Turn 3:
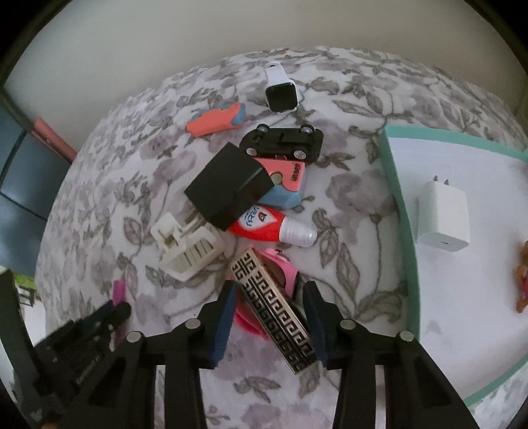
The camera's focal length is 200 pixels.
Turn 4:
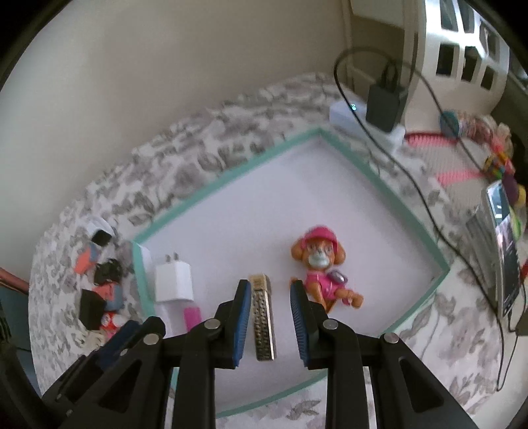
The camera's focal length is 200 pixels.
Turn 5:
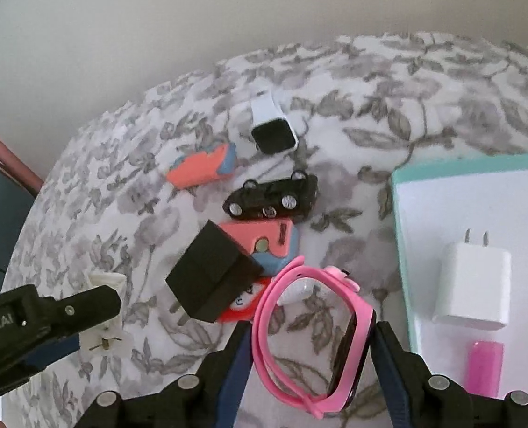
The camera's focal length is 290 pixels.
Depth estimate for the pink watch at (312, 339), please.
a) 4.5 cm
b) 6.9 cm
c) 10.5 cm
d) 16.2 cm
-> d
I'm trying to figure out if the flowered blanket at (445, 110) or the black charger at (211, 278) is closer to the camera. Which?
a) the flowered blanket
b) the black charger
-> b
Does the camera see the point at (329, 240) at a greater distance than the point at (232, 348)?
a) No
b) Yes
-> b
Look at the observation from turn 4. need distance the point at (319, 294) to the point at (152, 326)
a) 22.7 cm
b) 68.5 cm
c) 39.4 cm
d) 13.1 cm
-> d
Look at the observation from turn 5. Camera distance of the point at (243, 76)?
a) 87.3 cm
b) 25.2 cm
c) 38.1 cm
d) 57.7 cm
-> c
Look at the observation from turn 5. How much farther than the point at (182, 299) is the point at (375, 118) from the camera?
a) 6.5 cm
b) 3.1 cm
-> a
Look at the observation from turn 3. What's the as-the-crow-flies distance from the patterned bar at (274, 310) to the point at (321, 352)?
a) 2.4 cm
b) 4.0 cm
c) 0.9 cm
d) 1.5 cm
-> b
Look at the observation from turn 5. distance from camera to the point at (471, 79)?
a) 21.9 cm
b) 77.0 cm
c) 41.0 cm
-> a
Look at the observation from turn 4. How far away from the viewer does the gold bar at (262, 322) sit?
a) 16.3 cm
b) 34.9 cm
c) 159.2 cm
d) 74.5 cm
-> a
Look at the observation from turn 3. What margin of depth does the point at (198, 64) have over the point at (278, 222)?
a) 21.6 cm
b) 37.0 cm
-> a
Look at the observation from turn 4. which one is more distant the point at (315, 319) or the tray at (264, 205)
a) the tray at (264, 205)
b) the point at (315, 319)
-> a
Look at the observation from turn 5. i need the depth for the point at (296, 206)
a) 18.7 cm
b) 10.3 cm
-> a
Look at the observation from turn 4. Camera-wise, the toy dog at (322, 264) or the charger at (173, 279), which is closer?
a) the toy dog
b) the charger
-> a
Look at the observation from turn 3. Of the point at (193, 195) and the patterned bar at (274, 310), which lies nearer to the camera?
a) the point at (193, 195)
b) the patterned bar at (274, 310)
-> b
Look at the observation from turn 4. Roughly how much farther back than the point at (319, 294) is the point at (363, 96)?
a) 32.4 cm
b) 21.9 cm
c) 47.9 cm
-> b
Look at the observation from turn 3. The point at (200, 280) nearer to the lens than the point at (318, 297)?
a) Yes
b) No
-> b
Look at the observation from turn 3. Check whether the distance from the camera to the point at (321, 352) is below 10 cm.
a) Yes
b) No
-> a
